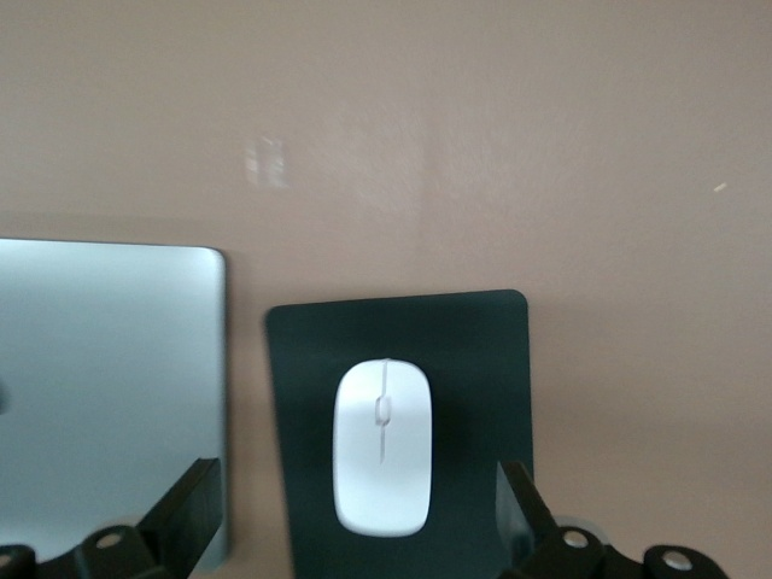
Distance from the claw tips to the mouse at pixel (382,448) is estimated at 117 millimetres.
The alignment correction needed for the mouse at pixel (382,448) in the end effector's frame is 6 millimetres right and 39 millimetres down.
